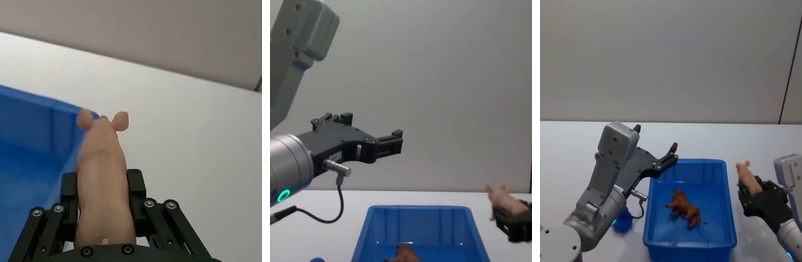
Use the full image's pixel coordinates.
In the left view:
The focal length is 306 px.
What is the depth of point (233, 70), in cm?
48.9
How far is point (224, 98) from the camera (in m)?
0.463
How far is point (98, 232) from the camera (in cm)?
13.4
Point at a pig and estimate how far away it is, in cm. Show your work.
Pixel: (101, 165)
Edges: (77, 178), (125, 178)
Size in the image = 125 − 77 = 48 px
Real size ≈ 2.5 cm
Distance from the camera = focal length × real size ÷ size in the image = 306 × 2.5 ÷ 48 = 15.9 cm
